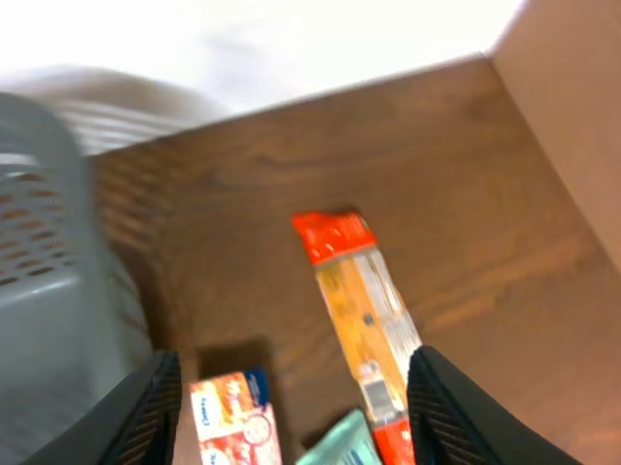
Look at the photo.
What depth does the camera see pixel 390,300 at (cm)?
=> 48
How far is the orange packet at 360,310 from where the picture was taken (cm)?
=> 47
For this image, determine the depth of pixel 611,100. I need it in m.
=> 0.49
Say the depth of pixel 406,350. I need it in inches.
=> 18
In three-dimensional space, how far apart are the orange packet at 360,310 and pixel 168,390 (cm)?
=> 41
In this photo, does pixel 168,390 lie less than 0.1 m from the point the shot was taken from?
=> Yes.
